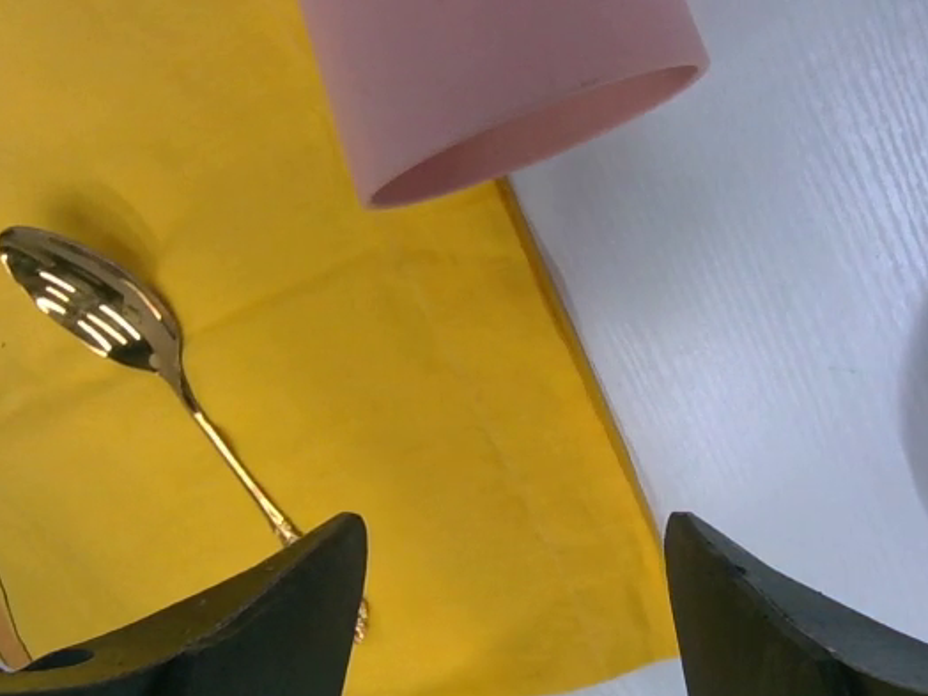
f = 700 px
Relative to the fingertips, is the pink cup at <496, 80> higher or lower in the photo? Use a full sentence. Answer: The pink cup at <496, 80> is higher in the photo.
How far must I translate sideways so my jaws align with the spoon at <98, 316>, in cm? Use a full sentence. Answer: The left/right displacement of the spoon at <98, 316> relative to the tool tip is 15.0 cm left.
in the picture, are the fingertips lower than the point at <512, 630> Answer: No.
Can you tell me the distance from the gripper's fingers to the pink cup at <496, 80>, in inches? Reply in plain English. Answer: Straight-line range from the fingertips to the pink cup at <496, 80>: 3.5 in.
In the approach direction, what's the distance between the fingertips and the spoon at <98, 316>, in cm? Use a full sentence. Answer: Looking down the gripper's axis, the fingertips are behind the spoon at <98, 316> by 10.8 cm.
